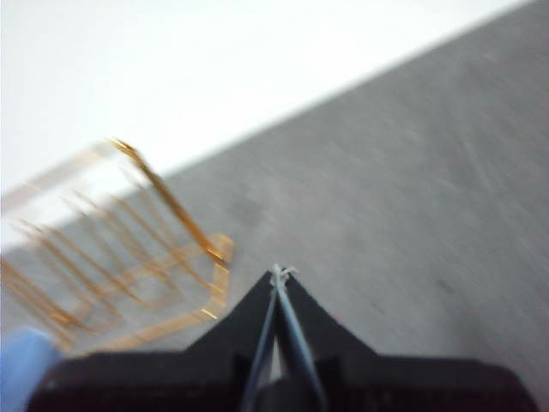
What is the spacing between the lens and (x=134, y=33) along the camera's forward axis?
2.265ft

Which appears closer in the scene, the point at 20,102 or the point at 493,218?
the point at 493,218

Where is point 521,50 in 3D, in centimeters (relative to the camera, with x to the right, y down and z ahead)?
(33.2, -21.4, 53.6)

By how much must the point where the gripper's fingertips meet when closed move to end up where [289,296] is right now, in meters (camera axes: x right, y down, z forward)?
(0.001, -0.004, -0.016)

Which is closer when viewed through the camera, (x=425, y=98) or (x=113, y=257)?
(x=425, y=98)

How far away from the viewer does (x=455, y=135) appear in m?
0.44

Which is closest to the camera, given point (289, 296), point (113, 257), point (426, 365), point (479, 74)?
point (426, 365)

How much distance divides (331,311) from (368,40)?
21.52 inches

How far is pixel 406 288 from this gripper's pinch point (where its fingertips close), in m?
0.20

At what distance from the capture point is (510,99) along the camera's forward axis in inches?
17.68

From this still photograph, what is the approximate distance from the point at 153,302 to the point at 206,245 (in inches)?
3.97

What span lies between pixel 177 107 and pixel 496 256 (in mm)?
638

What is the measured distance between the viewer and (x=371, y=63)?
28.07 inches

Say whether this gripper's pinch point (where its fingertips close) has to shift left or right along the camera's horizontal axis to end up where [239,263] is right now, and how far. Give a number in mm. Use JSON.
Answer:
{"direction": "left", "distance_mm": 48}

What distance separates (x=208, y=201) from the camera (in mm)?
615

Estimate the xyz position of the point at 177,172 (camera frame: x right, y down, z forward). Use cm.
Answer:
(-21.9, -6.8, 81.1)

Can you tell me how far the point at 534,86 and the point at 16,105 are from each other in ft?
2.82

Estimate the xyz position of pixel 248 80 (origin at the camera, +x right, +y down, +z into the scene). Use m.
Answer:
(-0.063, -0.236, 0.733)

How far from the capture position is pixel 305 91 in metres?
0.74

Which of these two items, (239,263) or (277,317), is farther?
(239,263)

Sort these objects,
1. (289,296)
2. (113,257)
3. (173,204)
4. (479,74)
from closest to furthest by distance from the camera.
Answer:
(289,296)
(173,204)
(479,74)
(113,257)

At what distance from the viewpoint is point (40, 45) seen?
0.69 meters

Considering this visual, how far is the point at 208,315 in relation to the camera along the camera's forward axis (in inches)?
15.22

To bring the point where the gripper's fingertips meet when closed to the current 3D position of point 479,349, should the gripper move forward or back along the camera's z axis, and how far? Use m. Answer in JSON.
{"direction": "forward", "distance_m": 0.117}

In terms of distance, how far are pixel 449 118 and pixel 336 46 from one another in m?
0.30

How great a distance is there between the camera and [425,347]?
257 mm

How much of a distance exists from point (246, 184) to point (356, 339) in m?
0.52
